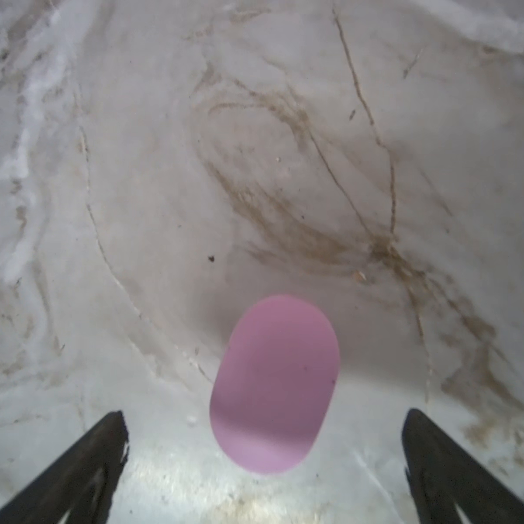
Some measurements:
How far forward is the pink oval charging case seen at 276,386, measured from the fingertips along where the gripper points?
0.4 inches

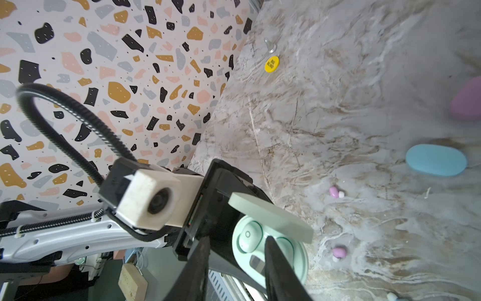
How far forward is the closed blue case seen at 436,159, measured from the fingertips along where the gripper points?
5.8 inches

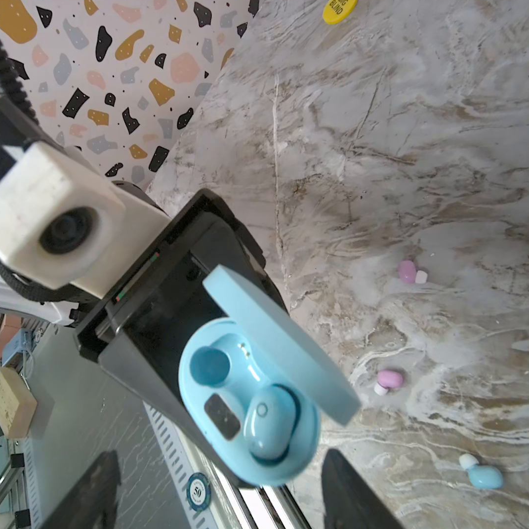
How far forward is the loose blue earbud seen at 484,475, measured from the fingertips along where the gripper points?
3.9 inches

